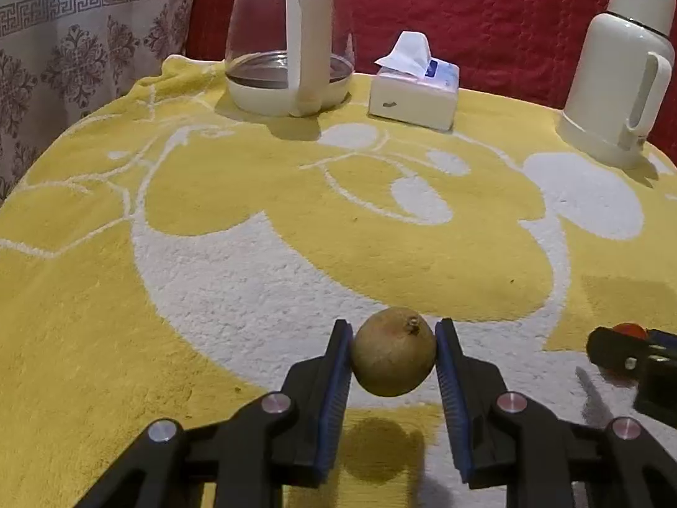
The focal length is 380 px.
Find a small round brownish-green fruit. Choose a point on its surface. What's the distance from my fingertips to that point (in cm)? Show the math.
Where the fingertips would meet: at (393, 332), depth ≈ 13.1 cm
Small round brownish-green fruit: at (395, 343), depth ≈ 11.0 cm
Ahead = object depth − fingertip depth = 11.0 − 13.1 = -2.1 cm
Right of the fingertips ≈ 0.1 cm
Down from the fingertips ≈ -0.2 cm
Straight-line distance = √(ahead² + right² + down²) = √((-2.1)² + 0.1² + (-0.2)²) = 2.1 cm
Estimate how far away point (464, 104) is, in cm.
48.5
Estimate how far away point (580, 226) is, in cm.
29.5
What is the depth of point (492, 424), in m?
0.072
